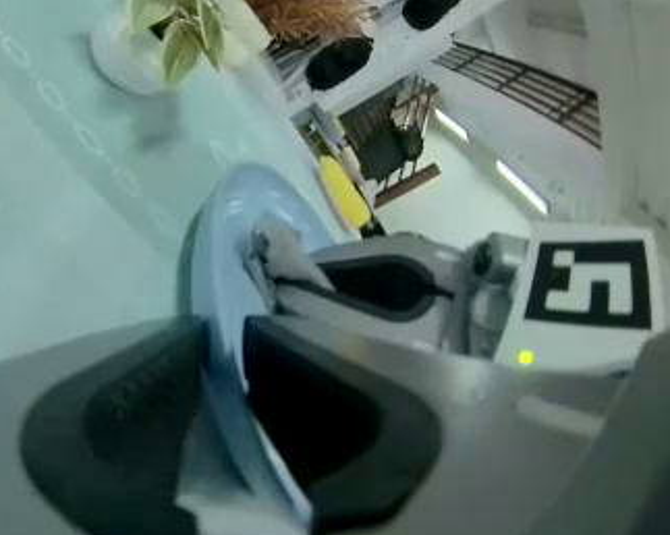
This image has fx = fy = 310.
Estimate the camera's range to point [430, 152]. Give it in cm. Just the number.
531.1

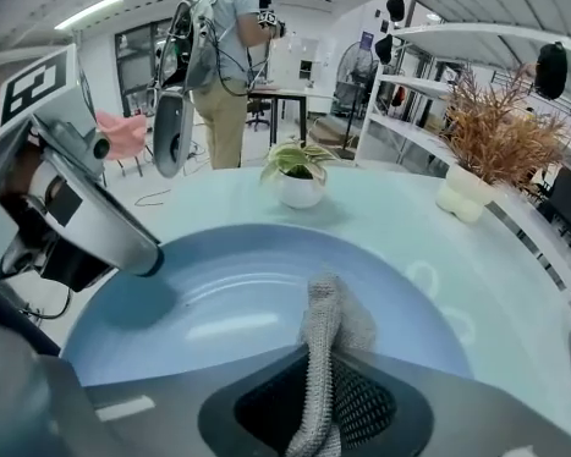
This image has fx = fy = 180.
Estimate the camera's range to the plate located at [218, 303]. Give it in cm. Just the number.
12.8

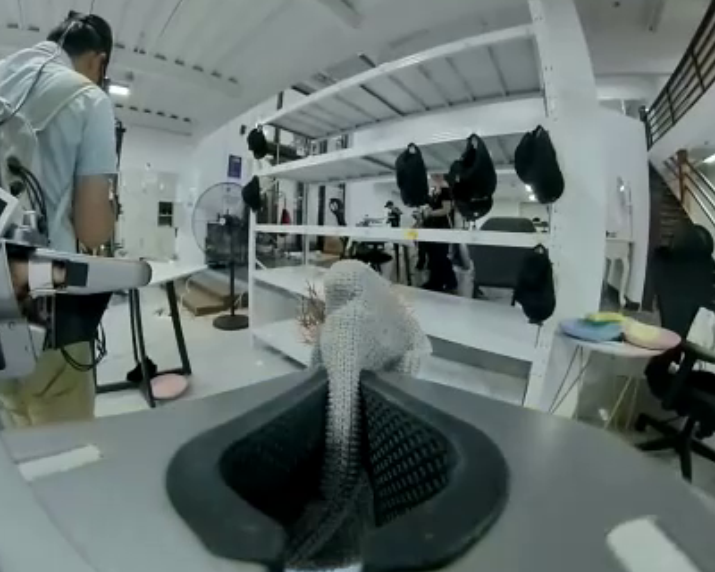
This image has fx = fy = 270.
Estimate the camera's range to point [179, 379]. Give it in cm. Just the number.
146.2

